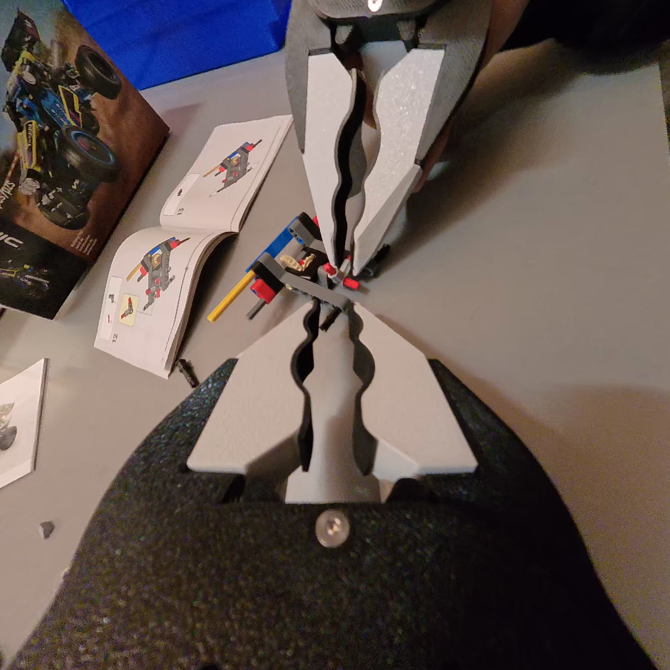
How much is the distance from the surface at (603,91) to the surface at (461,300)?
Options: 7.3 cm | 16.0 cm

16.0 cm

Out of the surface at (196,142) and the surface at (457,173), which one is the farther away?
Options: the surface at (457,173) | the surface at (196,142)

the surface at (196,142)

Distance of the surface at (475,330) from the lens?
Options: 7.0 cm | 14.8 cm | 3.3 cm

14.8 cm

